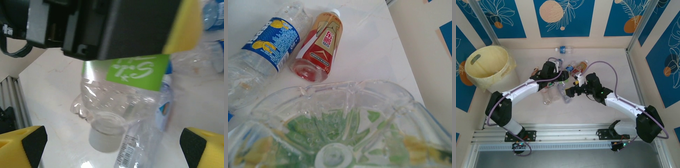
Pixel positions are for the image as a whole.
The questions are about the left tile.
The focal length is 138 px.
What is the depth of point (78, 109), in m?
0.342
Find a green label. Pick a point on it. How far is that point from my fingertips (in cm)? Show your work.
Where the fingertips would meet: at (113, 133), depth ≈ 9.4 cm
Green label: at (134, 71), depth ≈ 9.8 cm
Forward = object depth - fingertip depth = 9.8 - 9.4 = 0.4 cm
Right of the fingertips ≈ 1.5 cm
Down from the fingertips ≈ -4.2 cm
Straight-line distance = √(forward² + right² + down²) = √(0.4² + 1.5² + (-4.2)²) = 4.5 cm
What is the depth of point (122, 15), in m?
0.073
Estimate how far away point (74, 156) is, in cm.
28.0
